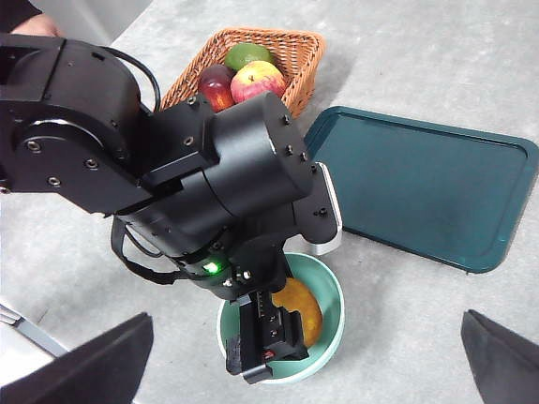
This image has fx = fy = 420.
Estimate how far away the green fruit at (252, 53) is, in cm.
60.1
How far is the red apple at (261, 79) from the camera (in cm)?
53.8
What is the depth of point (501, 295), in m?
0.384
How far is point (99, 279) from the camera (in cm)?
53.5
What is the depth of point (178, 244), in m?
0.252
